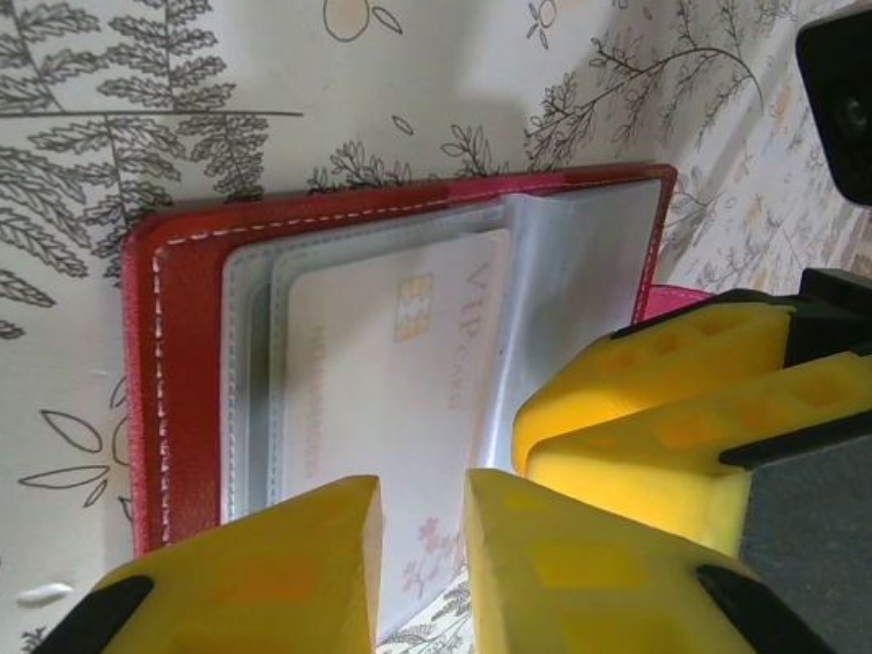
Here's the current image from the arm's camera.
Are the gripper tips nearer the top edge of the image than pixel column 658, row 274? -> No.
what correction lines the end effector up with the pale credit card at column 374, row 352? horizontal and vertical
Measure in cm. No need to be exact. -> Lining the jaws up with the pale credit card at column 374, row 352 requires a translation of 1 centimetre left and 1 centimetre up.
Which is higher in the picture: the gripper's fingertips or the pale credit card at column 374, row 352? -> The pale credit card at column 374, row 352 is higher in the picture.
